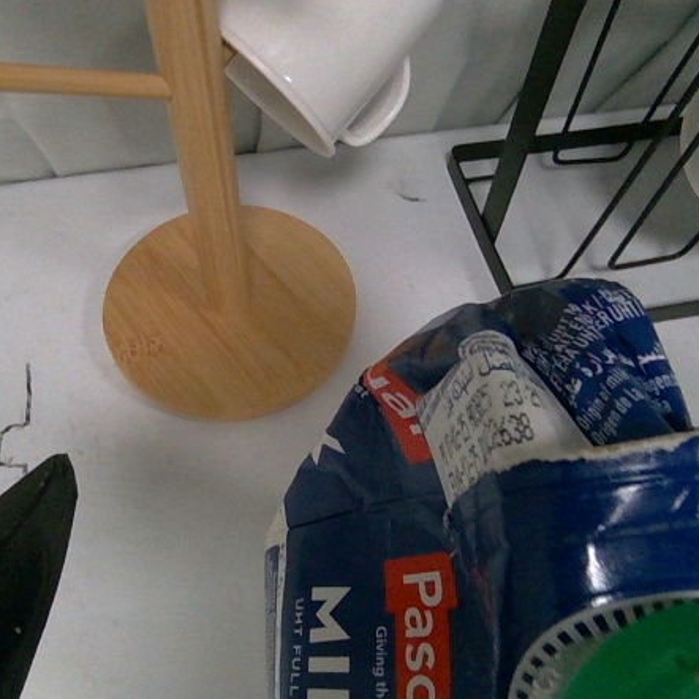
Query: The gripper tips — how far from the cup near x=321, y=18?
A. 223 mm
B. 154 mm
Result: B.
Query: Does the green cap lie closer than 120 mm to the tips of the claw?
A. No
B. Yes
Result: B.
